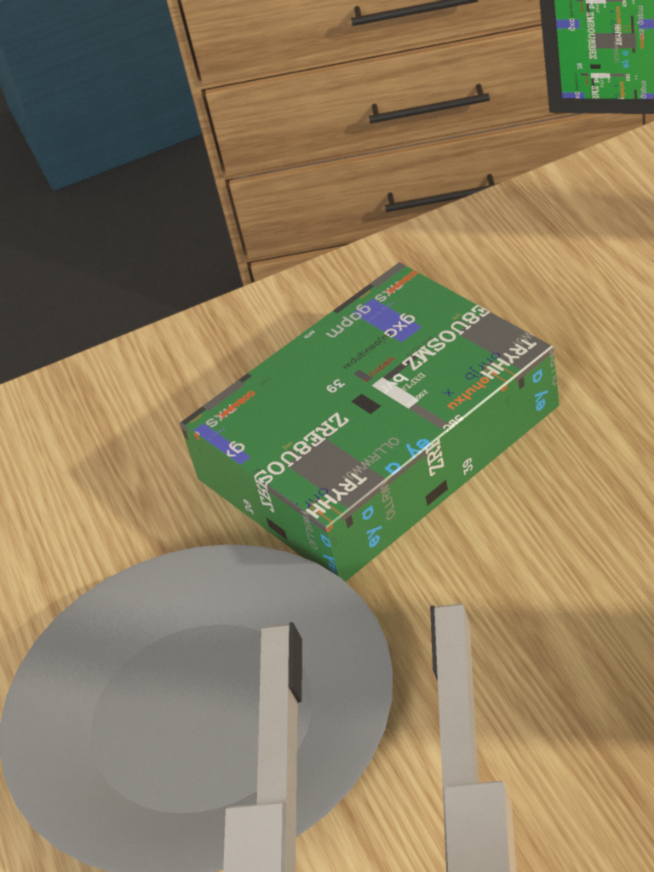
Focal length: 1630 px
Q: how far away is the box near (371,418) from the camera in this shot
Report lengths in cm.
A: about 91.9 centimetres
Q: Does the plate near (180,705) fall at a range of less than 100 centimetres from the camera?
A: yep
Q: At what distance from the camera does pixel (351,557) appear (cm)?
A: about 89.5 centimetres
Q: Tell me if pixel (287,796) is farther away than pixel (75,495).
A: nope
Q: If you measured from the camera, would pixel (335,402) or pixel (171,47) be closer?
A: pixel (335,402)
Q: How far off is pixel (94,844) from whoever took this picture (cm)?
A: about 79.2 centimetres
